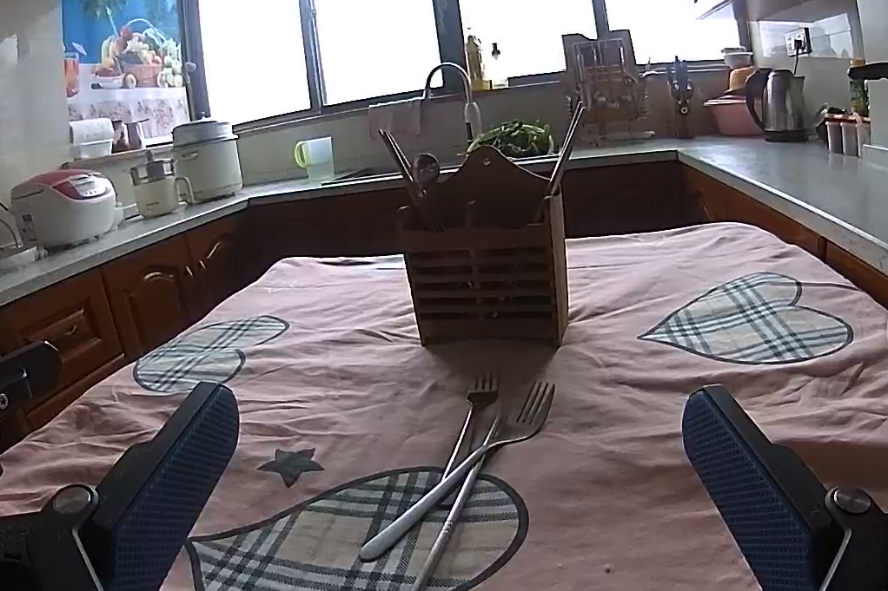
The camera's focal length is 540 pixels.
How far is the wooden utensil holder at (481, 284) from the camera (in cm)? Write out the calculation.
True size ≈ 14.8 cm
Opposite edges: (410, 282), (565, 270)
Apparent size = √((565 - 410)² + (282 - 270)²) = 155 px
Distance = focal length × true size / apparent size = 540 × 14.8 / 155 = 51.6 cm
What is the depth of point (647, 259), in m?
0.673
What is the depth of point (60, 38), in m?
1.465
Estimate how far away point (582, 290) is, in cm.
60.8
